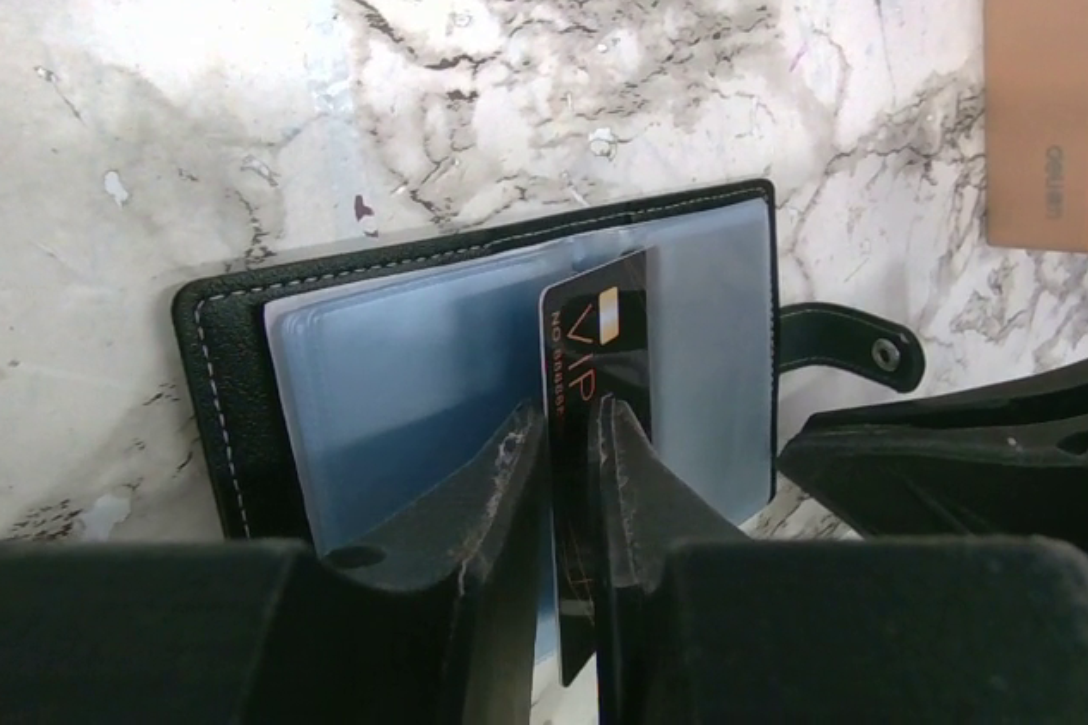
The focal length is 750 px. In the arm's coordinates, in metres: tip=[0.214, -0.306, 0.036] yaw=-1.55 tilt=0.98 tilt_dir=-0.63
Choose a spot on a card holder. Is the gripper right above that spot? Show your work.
Card holder: at (819, 334)
Where the gripper would land: (504, 393)
Offset right in the image ~ 0.108 m
Offset up in the image ~ 0.002 m
Image right, in the arm's axes = (cos(yaw), sin(yaw)) = (cos(-1.55), sin(-1.55)) = (0.021, -1.000)
Image up, in the arm's axes = (-sin(yaw), cos(yaw)) = (1.000, 0.021)
Move = offset right * image right + offset up * image up = 0.108 * (0.021, -1.000) + 0.002 * (1.000, 0.021) = (0.004, -0.108) m
New position = tip + move = (0.214, -0.306) + (0.004, -0.108) = (0.218, -0.414) m
Distance to move = sqrt(0.004**2 + (-0.108)**2) = 0.108 m
Lined up (within 0.02 m)? 0.108 >= 0.02, so no
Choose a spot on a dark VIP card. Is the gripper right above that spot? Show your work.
Dark VIP card: at (595, 304)
Where the gripper would land: (504, 393)
Offset right in the image ~ 0.004 m
Offset up in the image ~ 0.022 m
Image right, in the arm's axes = (cos(yaw), sin(yaw)) = (cos(-1.55), sin(-1.55)) = (0.021, -1.000)
Image up, in the arm's axes = (-sin(yaw), cos(yaw)) = (1.000, 0.021)
Move = offset right * image right + offset up * image up = 0.004 * (0.021, -1.000) + 0.022 * (1.000, 0.021) = (0.022, -0.004) m
New position = tip + move = (0.214, -0.306) + (0.022, -0.004) = (0.236, -0.310) m
Distance to move = sqrt(0.022**2 + (-0.004)**2) = 0.022 m
Lined up (within 0.02 m)? 0.022 >= 0.02, so no
